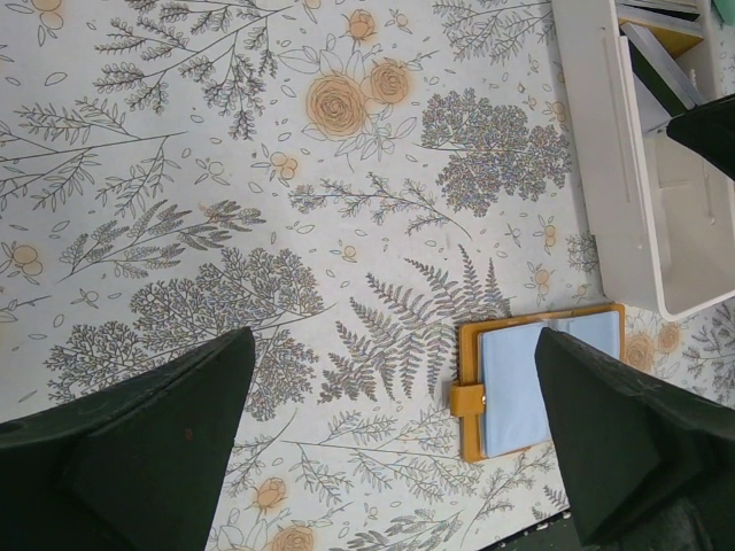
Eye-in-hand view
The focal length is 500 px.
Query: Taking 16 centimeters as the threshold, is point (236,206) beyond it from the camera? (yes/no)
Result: yes
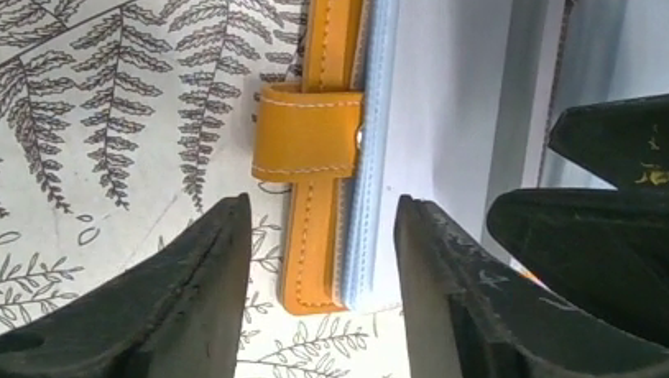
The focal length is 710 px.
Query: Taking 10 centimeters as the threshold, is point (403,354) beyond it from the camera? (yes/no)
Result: yes
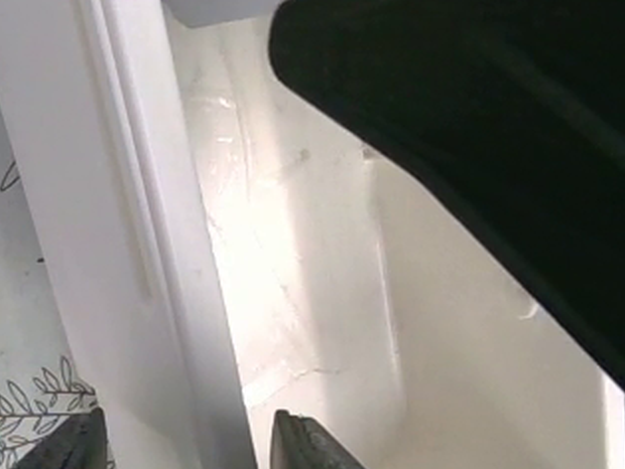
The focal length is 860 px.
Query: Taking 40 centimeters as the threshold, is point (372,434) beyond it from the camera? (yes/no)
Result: no
